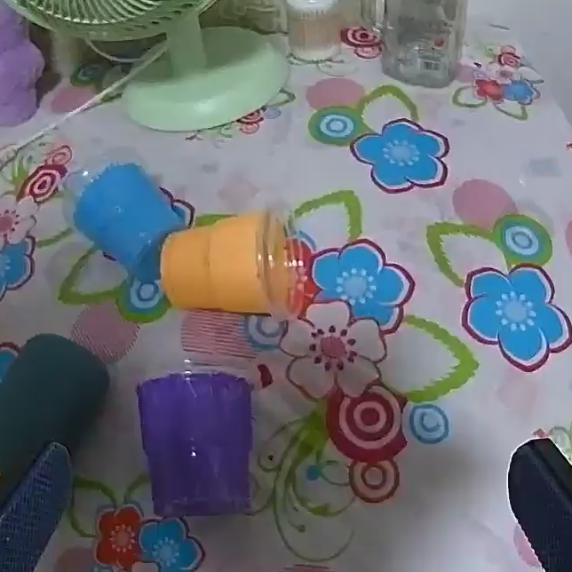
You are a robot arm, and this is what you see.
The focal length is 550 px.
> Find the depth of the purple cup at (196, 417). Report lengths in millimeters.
271
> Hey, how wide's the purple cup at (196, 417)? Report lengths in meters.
0.06
